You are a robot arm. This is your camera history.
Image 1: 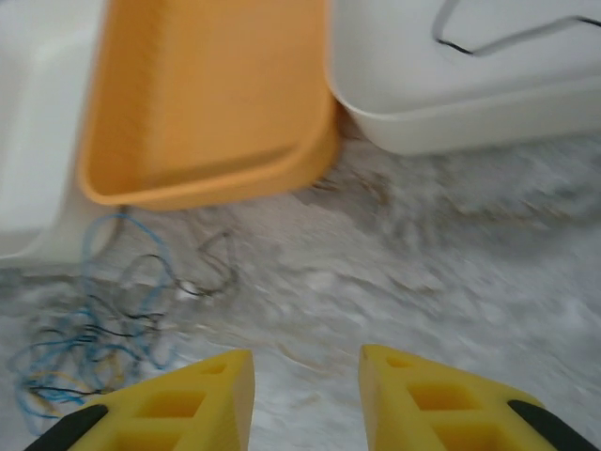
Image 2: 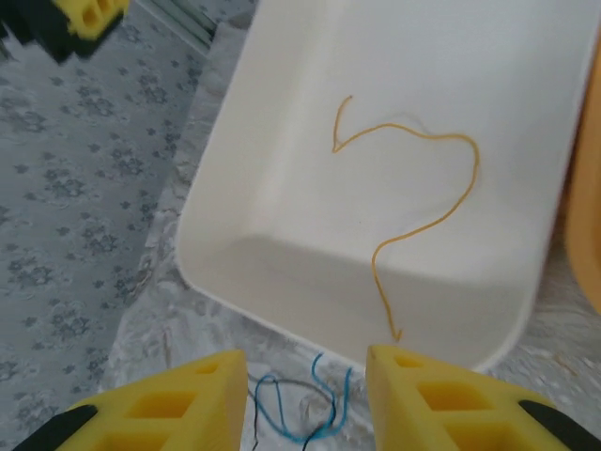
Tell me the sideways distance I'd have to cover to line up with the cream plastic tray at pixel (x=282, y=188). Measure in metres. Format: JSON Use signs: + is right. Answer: {"right_m": -0.019}
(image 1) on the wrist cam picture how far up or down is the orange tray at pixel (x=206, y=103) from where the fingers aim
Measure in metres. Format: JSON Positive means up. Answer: {"up_m": 0.023}
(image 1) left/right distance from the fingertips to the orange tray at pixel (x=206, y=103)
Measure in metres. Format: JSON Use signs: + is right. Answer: {"right_m": -0.102}
